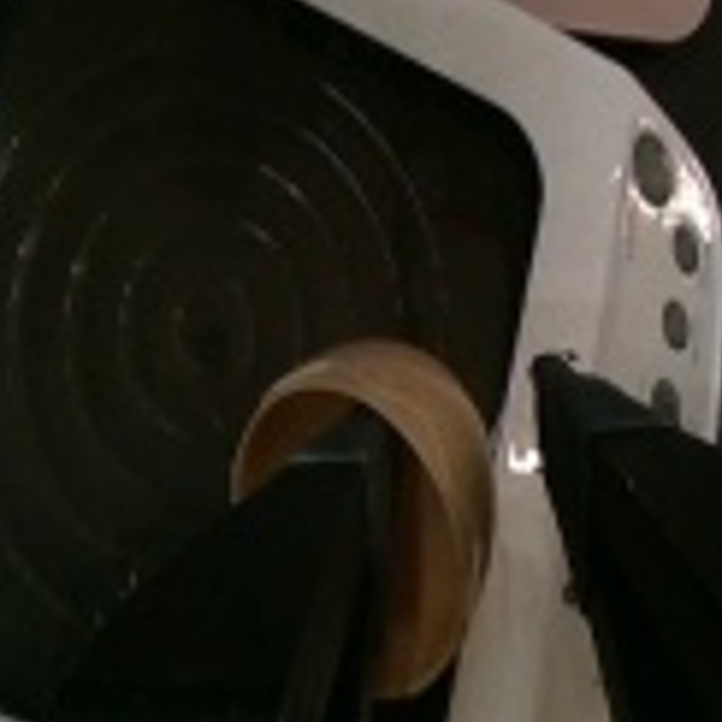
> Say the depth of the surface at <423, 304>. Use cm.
I'd estimate 18.5 centimeters.
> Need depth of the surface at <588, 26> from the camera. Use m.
Estimated at 0.240 meters.
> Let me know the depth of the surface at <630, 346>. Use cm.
Depth: 19.8 centimeters.
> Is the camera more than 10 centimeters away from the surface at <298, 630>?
No
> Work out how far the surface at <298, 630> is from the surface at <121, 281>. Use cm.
10.1 centimeters or so.
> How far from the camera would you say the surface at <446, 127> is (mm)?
Its depth is about 193 millimeters.
